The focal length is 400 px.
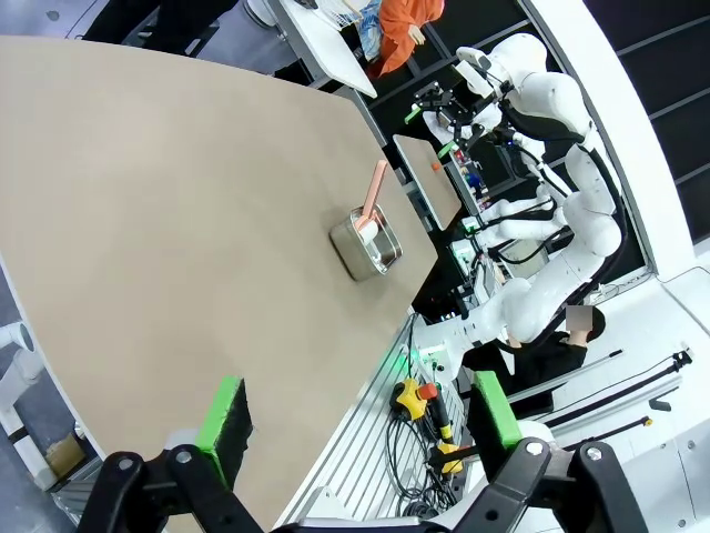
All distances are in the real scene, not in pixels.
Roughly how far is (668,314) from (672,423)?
5.569 ft

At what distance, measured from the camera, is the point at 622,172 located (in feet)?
12.814

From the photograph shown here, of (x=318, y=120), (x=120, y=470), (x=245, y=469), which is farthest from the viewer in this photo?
(x=318, y=120)

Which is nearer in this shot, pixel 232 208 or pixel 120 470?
pixel 120 470

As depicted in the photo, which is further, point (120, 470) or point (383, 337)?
point (383, 337)

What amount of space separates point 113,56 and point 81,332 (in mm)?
365

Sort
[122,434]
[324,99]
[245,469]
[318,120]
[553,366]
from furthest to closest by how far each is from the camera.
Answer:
[553,366] > [324,99] > [318,120] > [245,469] > [122,434]

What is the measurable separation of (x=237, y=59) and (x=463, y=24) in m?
2.919

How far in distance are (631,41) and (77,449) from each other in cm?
555.9

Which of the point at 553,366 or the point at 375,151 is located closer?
the point at 375,151

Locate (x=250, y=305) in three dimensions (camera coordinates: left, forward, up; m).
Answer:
(0.122, 0.466, -0.039)

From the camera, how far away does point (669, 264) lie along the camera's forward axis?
4006 millimetres

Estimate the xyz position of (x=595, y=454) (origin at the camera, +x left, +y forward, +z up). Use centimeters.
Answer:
(-6.7, 9.0, -5.1)

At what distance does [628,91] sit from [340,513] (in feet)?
16.262

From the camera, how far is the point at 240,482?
34.1 centimetres

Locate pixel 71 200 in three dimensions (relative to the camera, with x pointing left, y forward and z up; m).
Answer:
(0.259, 0.304, 0.066)

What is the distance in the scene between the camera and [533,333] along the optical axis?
1017 mm

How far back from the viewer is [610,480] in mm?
79

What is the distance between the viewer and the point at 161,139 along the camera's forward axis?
43.8 centimetres

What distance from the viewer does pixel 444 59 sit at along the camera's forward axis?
164.29 inches

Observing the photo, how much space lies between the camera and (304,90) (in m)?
0.922

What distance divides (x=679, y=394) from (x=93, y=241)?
3.682 m

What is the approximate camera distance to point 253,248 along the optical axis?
51.5 centimetres
